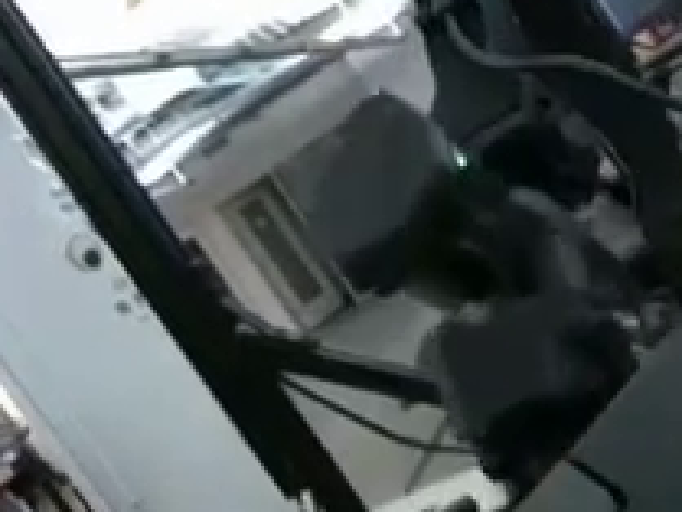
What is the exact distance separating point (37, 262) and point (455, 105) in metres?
4.582

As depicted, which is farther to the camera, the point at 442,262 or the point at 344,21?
the point at 344,21

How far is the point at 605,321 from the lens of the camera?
0.359m

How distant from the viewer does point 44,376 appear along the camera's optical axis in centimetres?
489.3

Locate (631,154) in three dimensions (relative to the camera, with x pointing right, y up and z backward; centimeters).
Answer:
(19.7, 6.8, -69.9)

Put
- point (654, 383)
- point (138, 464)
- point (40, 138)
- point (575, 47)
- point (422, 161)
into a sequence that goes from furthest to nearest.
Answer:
point (138, 464) → point (40, 138) → point (575, 47) → point (422, 161) → point (654, 383)

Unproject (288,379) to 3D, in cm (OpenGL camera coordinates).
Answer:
(-3.4, -9.5, -86.0)

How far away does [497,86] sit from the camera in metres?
0.498

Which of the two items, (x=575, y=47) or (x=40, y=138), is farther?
(x=40, y=138)

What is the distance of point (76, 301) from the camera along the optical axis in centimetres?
495.9

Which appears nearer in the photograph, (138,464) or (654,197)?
(654,197)

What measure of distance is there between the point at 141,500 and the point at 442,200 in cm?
473.8

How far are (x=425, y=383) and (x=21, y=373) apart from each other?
4281 millimetres

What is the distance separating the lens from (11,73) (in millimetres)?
834

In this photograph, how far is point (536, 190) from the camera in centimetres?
45.9

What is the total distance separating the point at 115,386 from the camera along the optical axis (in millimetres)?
4967

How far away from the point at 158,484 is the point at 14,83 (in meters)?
4.288

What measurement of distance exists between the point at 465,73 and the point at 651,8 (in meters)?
1.032

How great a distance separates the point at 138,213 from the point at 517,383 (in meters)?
0.531

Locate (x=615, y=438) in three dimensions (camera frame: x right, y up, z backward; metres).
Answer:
(0.020, -0.014, -0.077)

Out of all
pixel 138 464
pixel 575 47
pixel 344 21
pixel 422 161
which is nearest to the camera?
pixel 422 161

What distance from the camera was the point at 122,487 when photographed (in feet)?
16.124

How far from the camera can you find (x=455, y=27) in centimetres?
53.6
